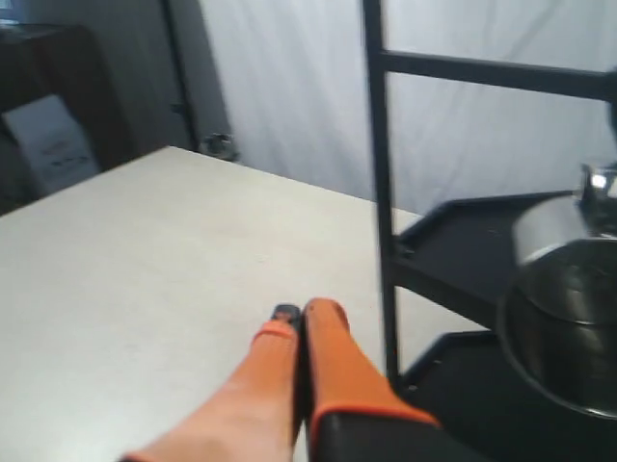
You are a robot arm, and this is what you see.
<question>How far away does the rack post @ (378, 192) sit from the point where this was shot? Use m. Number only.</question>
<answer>0.334</answer>
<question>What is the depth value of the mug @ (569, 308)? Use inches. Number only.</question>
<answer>10.0</answer>
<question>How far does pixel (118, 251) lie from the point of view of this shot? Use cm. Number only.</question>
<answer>73.3</answer>
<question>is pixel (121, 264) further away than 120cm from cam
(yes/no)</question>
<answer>No.</answer>
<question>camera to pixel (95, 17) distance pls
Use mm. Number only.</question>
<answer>1507</answer>
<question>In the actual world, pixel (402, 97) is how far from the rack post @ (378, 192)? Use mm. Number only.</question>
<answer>496</answer>
